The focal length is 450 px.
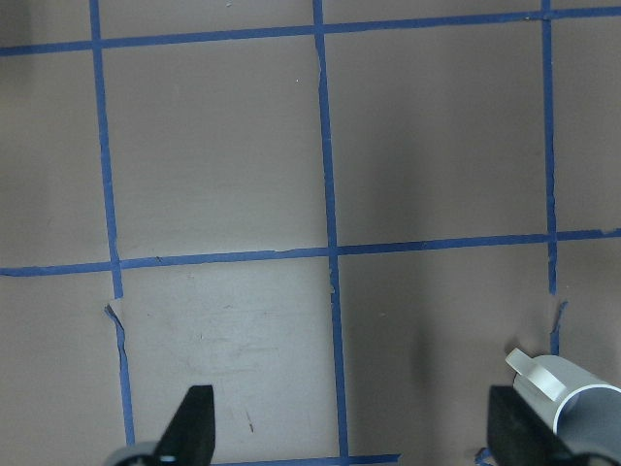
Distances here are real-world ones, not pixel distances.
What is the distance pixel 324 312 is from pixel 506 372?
0.216 meters

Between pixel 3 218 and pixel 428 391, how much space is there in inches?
20.11

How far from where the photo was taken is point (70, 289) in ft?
1.639

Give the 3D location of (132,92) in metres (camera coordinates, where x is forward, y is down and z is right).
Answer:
(0.486, -0.151, -0.197)

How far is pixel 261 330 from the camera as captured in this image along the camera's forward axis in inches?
19.74

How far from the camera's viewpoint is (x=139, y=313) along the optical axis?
0.501 m

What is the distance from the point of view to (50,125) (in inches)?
19.23

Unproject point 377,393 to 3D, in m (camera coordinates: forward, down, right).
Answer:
(0.505, 0.182, 0.071)

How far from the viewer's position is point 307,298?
1.636ft

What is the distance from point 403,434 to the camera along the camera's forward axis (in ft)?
1.666

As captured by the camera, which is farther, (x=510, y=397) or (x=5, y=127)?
(x=5, y=127)

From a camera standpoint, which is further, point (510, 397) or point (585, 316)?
point (585, 316)

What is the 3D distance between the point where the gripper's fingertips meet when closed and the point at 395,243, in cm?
34.6

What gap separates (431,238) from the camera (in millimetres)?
493

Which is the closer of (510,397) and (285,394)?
(510,397)

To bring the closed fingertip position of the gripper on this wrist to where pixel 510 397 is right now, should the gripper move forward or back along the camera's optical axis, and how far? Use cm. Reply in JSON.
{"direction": "back", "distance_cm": 2.7}

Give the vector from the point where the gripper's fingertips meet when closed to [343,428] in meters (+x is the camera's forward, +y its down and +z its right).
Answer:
(0.347, 0.164, 0.021)

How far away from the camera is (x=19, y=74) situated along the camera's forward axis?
1.591ft

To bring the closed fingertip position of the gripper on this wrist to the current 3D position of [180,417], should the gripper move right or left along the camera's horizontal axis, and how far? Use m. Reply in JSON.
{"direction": "left", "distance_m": 0.049}

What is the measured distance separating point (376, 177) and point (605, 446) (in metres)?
0.351

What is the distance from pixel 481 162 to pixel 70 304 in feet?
1.577

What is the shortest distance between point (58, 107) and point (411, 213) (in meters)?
0.402

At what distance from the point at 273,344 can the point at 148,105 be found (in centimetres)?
29.5

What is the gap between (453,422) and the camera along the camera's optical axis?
0.507 metres

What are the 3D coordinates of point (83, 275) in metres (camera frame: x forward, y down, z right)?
(0.499, 0.048, -0.257)
